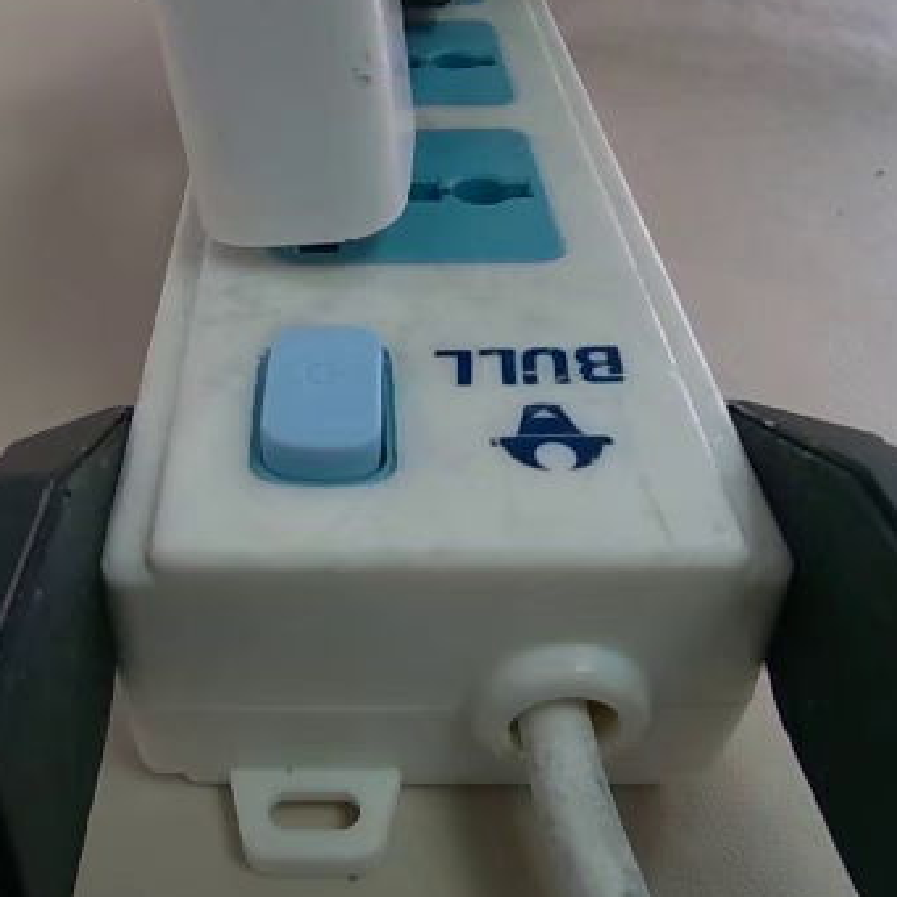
**In a mirror-image copy of the picture, is the blue switch farther right than the power strip?**
Yes.

**In 'from the camera, the power strip is on the ___ of the blue switch', which option is incorrect, right or left?**
Left.

